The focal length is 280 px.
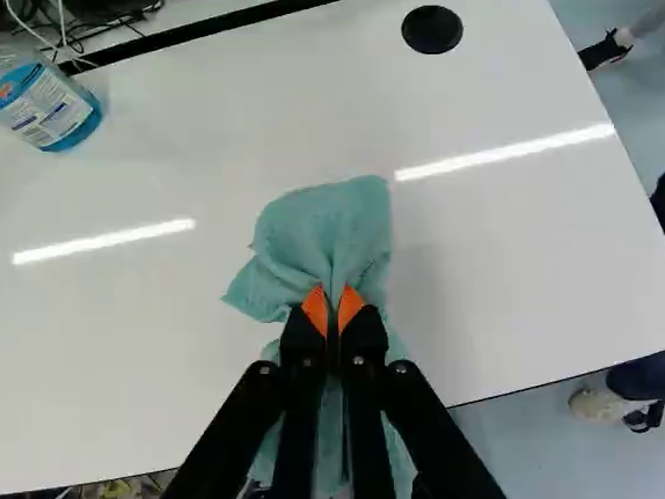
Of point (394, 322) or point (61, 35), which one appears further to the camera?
point (61, 35)

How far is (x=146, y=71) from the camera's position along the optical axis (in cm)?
43.0

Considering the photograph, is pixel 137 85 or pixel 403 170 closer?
pixel 403 170

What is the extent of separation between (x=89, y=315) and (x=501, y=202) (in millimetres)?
553

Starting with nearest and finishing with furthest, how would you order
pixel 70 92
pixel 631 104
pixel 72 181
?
pixel 70 92
pixel 72 181
pixel 631 104

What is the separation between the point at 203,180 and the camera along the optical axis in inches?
15.34

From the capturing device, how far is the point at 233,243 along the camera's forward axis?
368 millimetres

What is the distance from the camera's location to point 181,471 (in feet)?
0.277

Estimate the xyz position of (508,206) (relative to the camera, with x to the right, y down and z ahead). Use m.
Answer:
(0.225, -0.055, 0.356)

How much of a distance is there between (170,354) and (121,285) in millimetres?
117

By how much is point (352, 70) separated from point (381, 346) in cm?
42.2

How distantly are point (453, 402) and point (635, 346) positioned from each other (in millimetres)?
226

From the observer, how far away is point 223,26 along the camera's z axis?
0.439 m

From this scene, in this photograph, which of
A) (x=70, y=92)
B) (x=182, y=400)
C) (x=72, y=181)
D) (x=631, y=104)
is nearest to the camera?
(x=182, y=400)

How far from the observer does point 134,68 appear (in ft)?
1.421

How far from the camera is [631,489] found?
90.8 cm

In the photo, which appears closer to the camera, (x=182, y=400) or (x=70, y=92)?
(x=182, y=400)

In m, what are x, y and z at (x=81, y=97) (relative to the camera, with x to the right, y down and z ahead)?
(-0.354, -0.214, 0.380)

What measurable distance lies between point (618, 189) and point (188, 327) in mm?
580

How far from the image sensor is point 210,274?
0.359 m

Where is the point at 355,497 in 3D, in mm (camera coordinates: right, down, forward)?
(7, 72, 79)

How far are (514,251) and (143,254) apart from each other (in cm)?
48.2

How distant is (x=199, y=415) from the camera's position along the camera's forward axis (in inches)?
12.69
